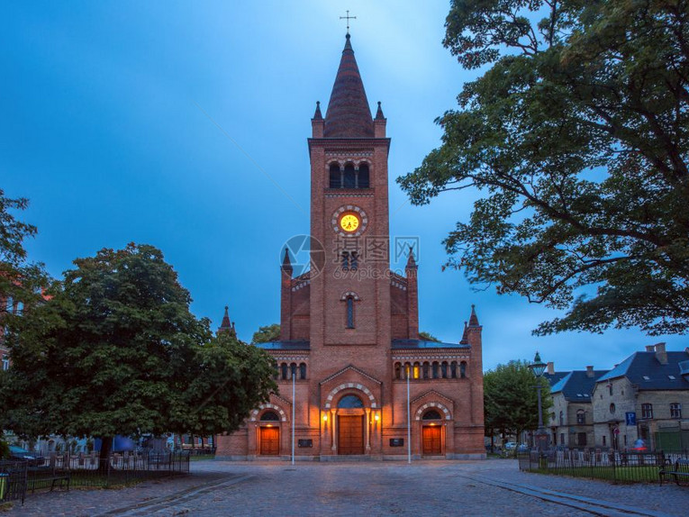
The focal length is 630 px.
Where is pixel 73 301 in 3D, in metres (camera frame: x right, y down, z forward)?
(-10.64, 1.68, 24.85)

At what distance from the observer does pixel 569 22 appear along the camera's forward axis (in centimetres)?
1464

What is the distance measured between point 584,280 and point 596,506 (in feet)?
20.8

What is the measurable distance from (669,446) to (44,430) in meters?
49.8

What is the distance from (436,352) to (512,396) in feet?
53.8

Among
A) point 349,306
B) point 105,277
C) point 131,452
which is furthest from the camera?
point 349,306

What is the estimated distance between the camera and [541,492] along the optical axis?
61.8ft

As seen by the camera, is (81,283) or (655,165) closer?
(655,165)

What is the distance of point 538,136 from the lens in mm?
14654

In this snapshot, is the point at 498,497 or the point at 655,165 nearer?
the point at 655,165

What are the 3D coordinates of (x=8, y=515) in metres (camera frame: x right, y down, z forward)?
(-7.37, 5.64, 13.90)

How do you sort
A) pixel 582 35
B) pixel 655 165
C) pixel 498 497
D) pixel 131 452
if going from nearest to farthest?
1. pixel 582 35
2. pixel 655 165
3. pixel 498 497
4. pixel 131 452

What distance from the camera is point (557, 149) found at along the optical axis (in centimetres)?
1486

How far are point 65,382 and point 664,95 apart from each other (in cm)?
2264

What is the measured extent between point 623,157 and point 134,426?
61.7 feet

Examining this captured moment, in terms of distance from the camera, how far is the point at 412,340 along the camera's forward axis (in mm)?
51169

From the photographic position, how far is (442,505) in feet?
53.0

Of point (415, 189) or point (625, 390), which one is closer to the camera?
point (415, 189)

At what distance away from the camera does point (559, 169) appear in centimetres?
1526

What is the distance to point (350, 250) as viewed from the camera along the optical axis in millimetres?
50466

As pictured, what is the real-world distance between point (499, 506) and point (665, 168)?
9204mm

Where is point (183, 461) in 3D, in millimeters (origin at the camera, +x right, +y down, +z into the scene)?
(-8039, 10130, 31514)

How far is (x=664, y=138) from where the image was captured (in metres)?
14.4
